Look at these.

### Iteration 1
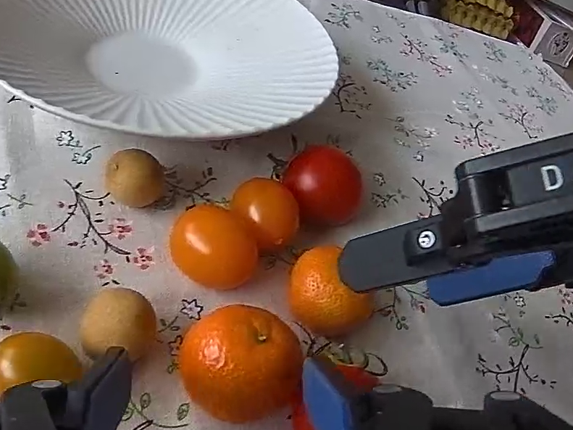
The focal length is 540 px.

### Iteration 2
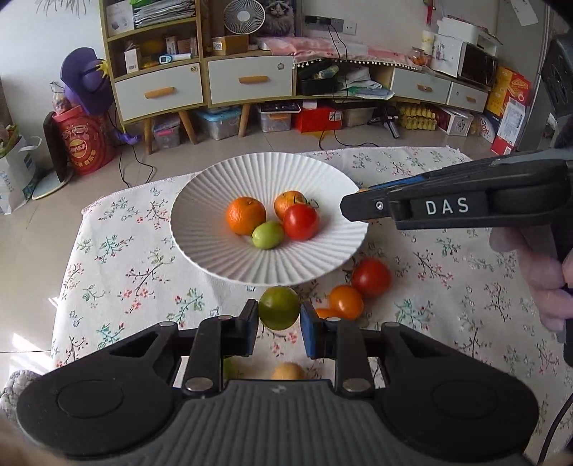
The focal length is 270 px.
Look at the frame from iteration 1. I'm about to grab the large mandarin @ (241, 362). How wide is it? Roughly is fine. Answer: About 41 mm
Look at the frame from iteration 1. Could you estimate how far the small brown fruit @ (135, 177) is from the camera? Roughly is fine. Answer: About 223 mm
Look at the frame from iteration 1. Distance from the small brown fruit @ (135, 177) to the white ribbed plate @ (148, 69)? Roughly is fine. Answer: About 102 mm
